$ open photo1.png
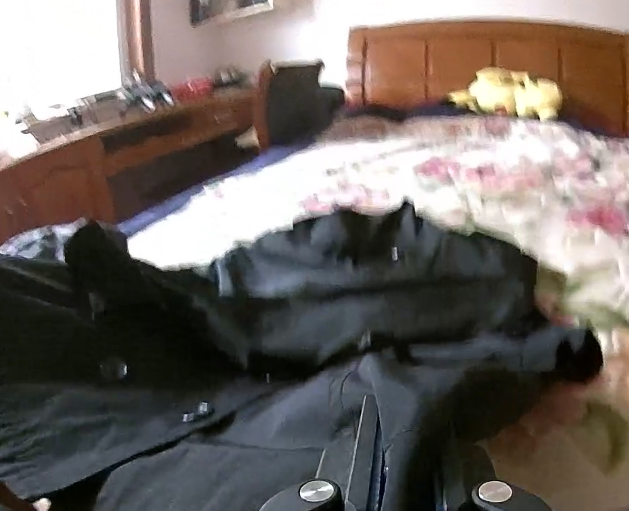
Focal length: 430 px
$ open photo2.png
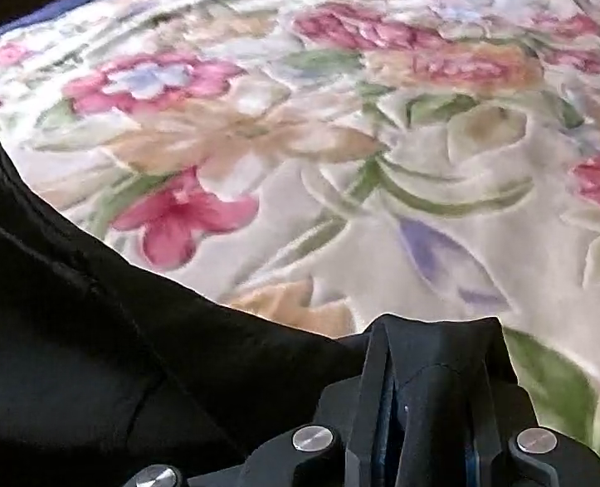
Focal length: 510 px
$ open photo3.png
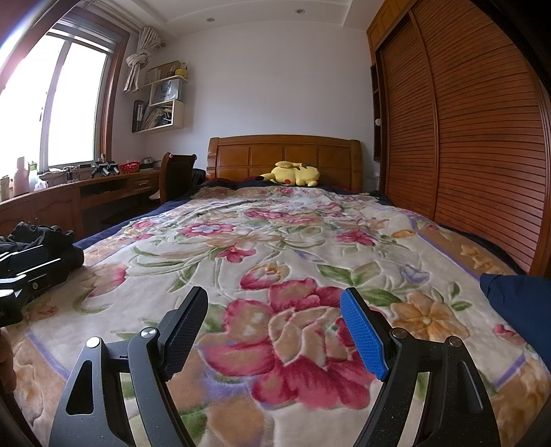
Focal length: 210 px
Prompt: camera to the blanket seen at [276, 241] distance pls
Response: Roughly 0.53 meters

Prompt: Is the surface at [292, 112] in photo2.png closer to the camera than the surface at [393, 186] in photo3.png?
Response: Yes

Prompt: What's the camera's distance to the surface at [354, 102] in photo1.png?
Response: Roughly 1.97 meters

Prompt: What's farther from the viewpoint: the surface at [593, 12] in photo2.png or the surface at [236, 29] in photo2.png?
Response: The surface at [593, 12] in photo2.png

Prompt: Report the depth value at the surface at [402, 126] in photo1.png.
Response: Roughly 1.61 meters

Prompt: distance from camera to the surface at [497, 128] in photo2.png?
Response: Roughly 0.44 meters

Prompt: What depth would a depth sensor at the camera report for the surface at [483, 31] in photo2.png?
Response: Roughly 0.74 meters

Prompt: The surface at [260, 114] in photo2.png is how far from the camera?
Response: Roughly 0.47 meters

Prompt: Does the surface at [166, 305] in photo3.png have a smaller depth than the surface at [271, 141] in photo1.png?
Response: Yes

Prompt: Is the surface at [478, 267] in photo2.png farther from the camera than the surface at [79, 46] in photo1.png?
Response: No

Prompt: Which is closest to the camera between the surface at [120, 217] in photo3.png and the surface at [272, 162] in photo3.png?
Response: The surface at [120, 217] in photo3.png

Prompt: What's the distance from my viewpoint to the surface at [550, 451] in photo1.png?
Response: Roughly 0.24 meters

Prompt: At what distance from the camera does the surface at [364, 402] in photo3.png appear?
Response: Roughly 0.13 meters

